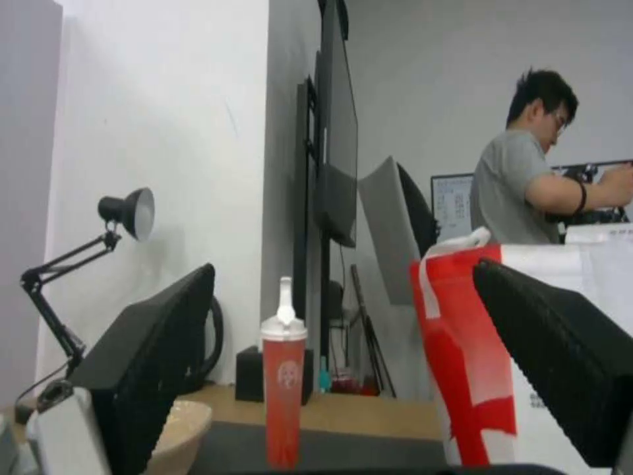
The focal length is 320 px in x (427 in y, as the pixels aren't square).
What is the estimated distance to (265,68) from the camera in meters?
1.073

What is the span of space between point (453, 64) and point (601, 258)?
315.1cm

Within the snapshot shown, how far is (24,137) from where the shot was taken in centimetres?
113.2

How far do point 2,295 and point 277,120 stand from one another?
1030mm

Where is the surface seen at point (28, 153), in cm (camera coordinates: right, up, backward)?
(-104.7, 22.9, -114.0)

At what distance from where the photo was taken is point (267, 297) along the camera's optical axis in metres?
1.058

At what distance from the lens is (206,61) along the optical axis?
1.118 m

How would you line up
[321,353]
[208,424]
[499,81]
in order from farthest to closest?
[499,81], [321,353], [208,424]

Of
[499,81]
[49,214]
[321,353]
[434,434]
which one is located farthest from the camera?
[499,81]

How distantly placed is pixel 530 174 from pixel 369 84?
7.565 ft

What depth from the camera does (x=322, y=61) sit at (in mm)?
1032

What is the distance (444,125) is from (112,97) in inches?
107.29

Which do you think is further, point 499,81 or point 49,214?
point 499,81

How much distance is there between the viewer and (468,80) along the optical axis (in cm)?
300.7

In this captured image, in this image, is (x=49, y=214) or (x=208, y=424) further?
(x=49, y=214)

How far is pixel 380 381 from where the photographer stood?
2.805 metres

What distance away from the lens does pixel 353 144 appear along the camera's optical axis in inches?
65.56

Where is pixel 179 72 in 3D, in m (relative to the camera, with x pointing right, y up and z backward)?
(-0.499, 0.445, -1.136)

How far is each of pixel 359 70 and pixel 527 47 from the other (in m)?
1.543

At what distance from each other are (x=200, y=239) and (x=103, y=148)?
48.4 cm

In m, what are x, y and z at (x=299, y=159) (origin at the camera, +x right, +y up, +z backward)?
(-0.067, 0.210, -1.140)

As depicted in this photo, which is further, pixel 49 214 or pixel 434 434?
pixel 49 214

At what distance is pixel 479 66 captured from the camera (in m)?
2.996
